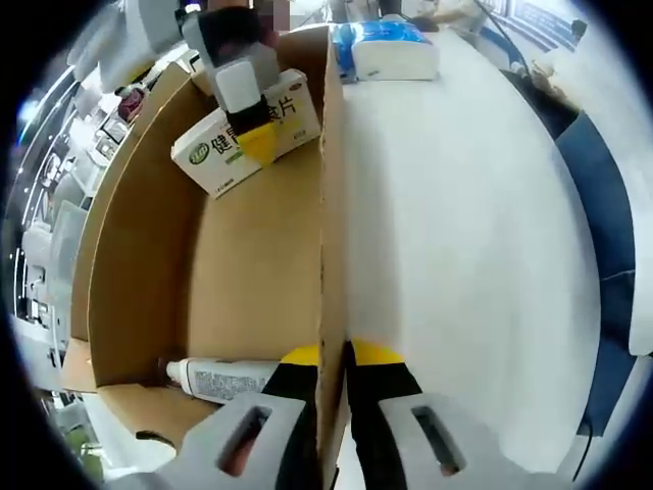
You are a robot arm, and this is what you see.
the surface at (285, 309) depth from viewpoint = 5.3 in
the surface at (404, 239) depth from viewpoint = 5.5 in
the surface at (244, 264) depth from viewpoint = 5.9 in
the surface at (424, 286) depth from viewpoint = 5.1 in
the surface at (516, 184) depth from viewpoint = 5.4 in
